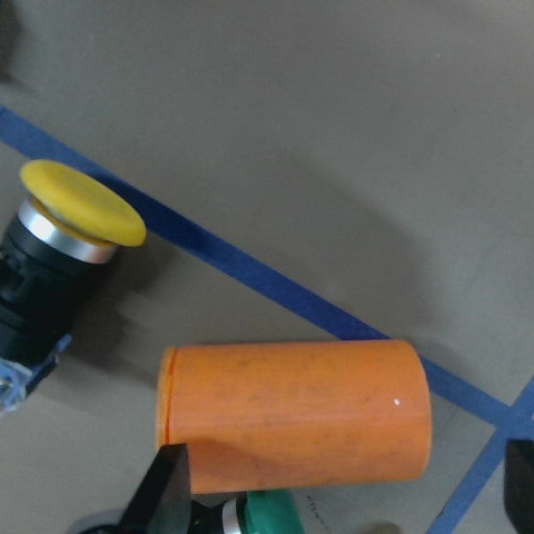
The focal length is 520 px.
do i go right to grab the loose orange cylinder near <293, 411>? No
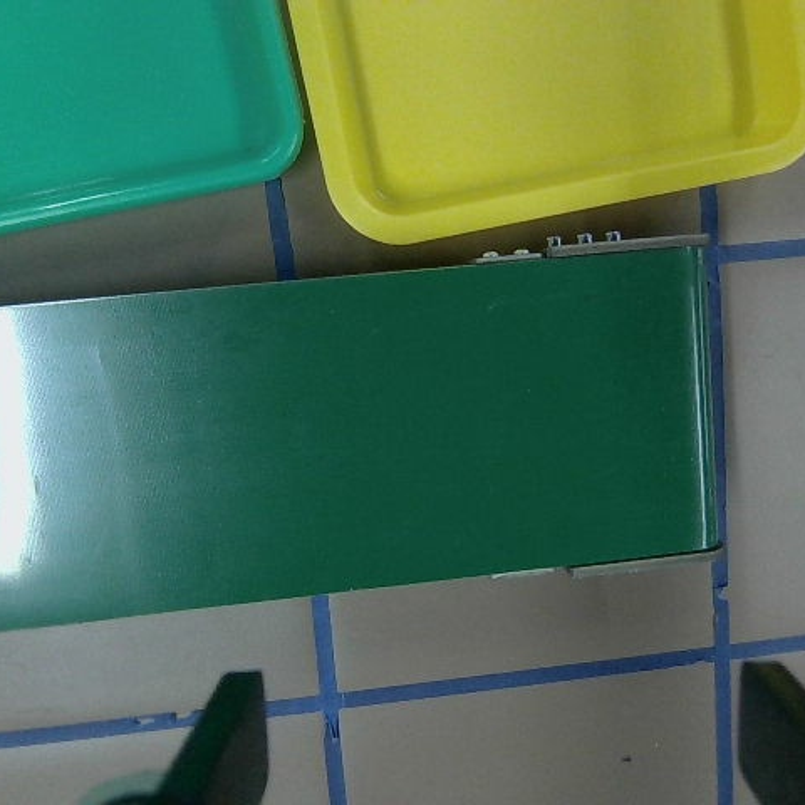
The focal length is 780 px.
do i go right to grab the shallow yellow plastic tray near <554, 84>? Yes
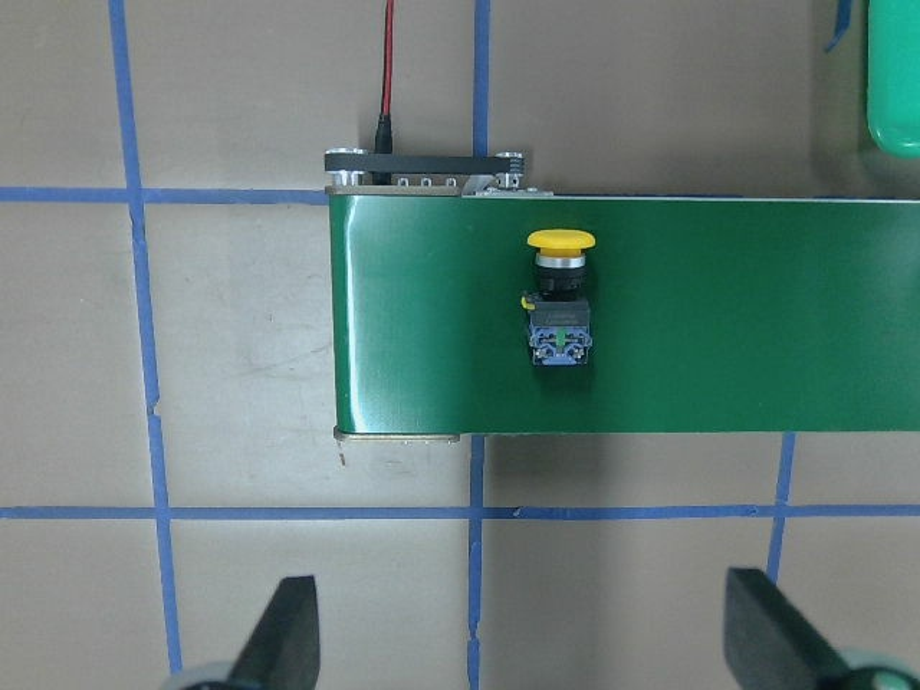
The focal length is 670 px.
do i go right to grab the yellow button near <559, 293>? Yes
